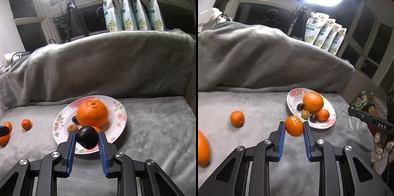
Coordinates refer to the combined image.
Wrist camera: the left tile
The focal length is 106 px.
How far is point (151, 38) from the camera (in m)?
0.175
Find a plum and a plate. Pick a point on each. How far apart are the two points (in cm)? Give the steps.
Plum: at (87, 137), depth ≈ 11.1 cm
Plate: at (121, 117), depth ≈ 22.4 cm
Gap in the image plane ≈ 7.8 cm
Depth gap = 22.4 - 11.1 = 11.3 cm
Total distance = √(gap in the image plane² + depth gap²) = √(7.8² + 11.3²) = 13.7 cm
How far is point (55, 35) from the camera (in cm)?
88.4
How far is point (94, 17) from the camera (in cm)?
113.8
